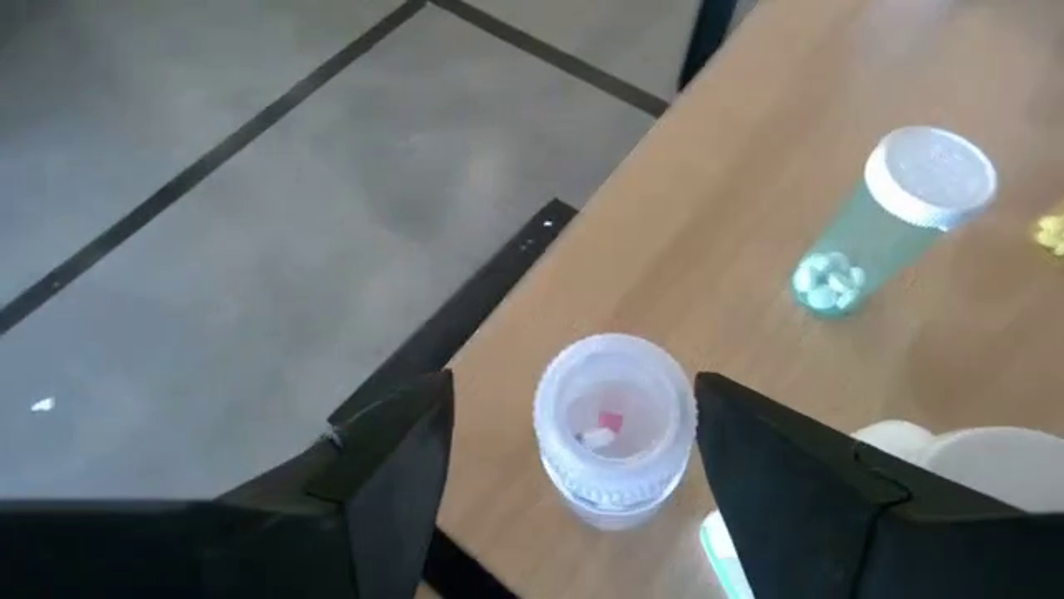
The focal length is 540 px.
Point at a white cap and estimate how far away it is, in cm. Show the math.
Pixel: (928, 172)
Endpoints: (887, 134), (970, 217)
Apparent span = √((970 − 887)² + (217 − 134)²) = 117 px
Real span ≈ 2.7 cm
Depth = focal length × real span ÷ apparent span = 540 × 2.7 ÷ 117 = 12.5 cm
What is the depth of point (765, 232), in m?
0.19
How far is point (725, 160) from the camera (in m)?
0.21
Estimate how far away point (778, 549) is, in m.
0.08
